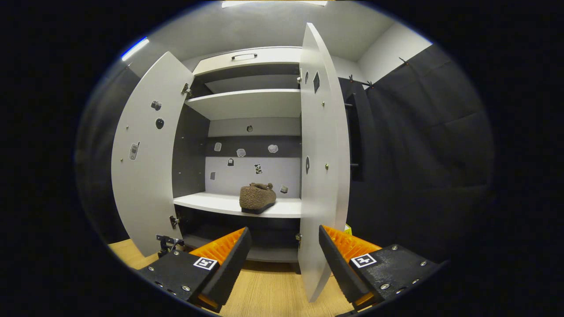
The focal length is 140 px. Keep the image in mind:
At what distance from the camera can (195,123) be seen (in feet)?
1.762

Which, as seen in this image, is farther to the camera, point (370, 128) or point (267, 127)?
point (370, 128)

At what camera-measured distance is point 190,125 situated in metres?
0.501

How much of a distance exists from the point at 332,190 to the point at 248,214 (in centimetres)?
31.4

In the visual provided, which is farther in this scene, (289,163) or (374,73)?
(374,73)

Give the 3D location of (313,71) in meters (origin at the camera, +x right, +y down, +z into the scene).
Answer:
(0.059, -0.199, 0.213)

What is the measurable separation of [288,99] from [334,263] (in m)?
0.540

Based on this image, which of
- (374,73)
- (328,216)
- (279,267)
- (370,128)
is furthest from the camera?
(374,73)

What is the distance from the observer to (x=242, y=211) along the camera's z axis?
37.6cm

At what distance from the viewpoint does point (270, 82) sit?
1.872 feet

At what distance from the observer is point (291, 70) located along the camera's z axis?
469 millimetres

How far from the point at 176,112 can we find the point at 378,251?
2.077 feet

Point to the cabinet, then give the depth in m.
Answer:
(246,104), 0.513 m

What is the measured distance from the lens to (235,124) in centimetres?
67.9

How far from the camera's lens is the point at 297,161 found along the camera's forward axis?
677mm

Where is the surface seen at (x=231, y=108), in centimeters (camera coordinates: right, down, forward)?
(-22.2, -26.7, 54.2)

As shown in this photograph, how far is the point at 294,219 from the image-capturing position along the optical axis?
65.6 centimetres

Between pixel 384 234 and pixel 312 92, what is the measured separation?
104.4 centimetres
